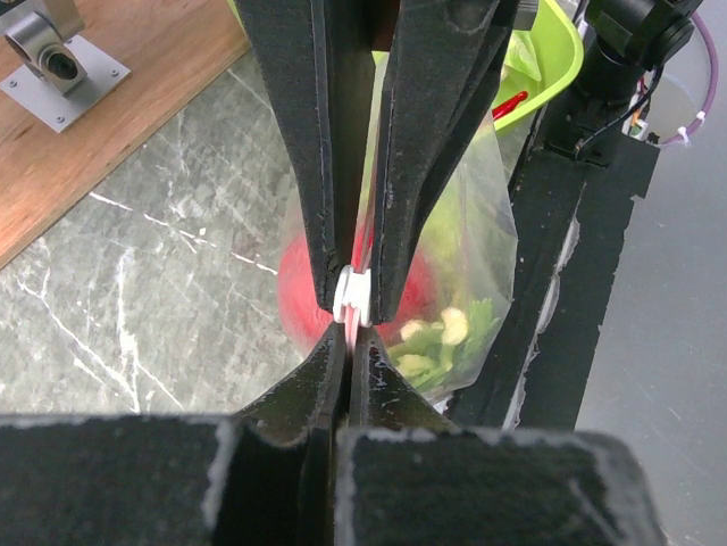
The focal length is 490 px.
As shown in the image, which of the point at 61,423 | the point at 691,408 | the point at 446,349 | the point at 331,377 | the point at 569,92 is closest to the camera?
the point at 61,423

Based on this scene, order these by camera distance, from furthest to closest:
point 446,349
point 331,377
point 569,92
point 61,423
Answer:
1. point 569,92
2. point 446,349
3. point 331,377
4. point 61,423

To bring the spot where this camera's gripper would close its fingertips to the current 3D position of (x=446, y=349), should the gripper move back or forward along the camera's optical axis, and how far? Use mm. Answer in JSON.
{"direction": "forward", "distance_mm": 35}

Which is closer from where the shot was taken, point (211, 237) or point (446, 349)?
point (446, 349)

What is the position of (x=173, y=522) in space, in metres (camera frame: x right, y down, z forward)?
(-0.012, 0.015, 0.030)

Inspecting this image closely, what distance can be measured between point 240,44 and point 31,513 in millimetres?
594

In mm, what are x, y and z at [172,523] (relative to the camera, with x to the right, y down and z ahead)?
(-12, 15, 30)

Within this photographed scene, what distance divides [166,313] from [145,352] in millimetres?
38

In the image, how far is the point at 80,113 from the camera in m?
0.512

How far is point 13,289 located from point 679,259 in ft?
2.066

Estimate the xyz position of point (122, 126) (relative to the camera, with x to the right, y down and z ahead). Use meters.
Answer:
(-0.248, -0.150, 0.509)

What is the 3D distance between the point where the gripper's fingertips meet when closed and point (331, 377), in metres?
0.051

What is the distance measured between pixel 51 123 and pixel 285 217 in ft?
0.866

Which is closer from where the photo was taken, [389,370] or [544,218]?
[389,370]

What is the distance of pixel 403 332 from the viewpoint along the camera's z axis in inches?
6.94

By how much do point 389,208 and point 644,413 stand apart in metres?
0.404

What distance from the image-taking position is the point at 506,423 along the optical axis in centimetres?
40.8

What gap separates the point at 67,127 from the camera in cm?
50.8

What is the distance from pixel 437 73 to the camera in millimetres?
91

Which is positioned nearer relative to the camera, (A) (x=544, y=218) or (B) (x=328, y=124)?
(B) (x=328, y=124)

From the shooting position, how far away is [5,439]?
3.4 centimetres

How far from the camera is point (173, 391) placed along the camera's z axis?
0.426m

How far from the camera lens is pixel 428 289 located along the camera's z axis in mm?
184

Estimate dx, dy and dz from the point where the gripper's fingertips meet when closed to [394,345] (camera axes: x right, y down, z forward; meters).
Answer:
(0.013, 0.007, 0.025)

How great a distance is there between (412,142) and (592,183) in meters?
0.451

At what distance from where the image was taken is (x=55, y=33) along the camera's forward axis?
1.562ft

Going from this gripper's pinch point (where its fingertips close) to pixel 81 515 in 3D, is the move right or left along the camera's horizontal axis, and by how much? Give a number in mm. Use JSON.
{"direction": "left", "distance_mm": 16}
